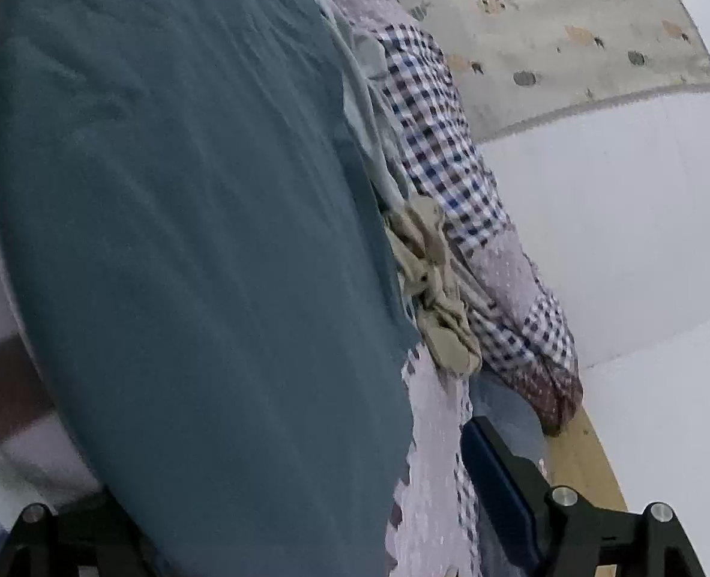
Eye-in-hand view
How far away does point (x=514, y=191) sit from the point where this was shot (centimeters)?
129.7 centimeters
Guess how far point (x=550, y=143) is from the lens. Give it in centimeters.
120.9 centimeters
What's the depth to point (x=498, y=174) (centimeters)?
129.2 centimeters
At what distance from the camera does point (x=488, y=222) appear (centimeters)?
91.7 centimeters
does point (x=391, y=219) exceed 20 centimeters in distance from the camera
yes
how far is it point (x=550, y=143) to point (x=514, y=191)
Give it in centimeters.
25.6 centimeters
